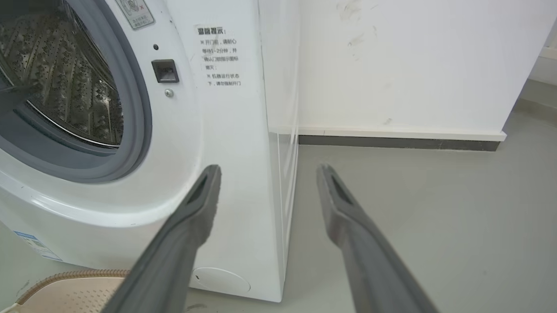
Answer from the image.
**Question:** Out of the spot at (479,31) and the spot at (153,108), which is closer in? Tell me briefly.
**Answer:** Should be the spot at (153,108).

**Question:** Order the spot at (65,81) and the spot at (503,109) by distance to the camera: which is closest? Tell me briefly.
**Answer:** Looks like the spot at (65,81).

**Question:** 300 millimetres: is the spot at (84,237) farther than that from the camera? Yes or no?
**Answer:** Yes

